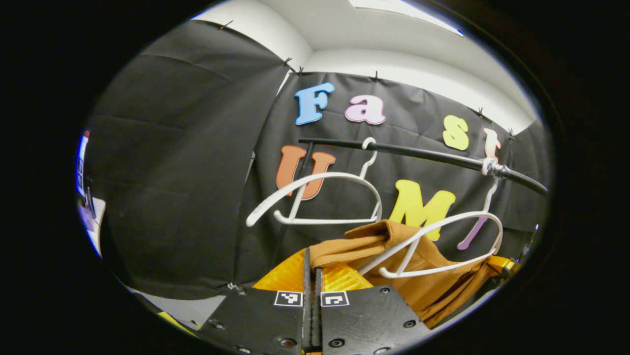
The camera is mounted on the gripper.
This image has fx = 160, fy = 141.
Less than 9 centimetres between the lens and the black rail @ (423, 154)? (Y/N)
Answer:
N
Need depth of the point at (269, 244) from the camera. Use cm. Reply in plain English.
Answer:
From the viewpoint of this photo, the point at (269, 244) is 80.3 centimetres away.
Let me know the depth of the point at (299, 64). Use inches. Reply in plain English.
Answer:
Along the camera's viewing axis, the point at (299, 64) is 38.7 inches out.
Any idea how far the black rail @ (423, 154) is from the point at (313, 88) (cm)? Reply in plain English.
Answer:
A string stretched from the black rail @ (423, 154) to the point at (313, 88) would measure 92.7 centimetres.
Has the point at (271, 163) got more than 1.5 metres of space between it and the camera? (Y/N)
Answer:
N
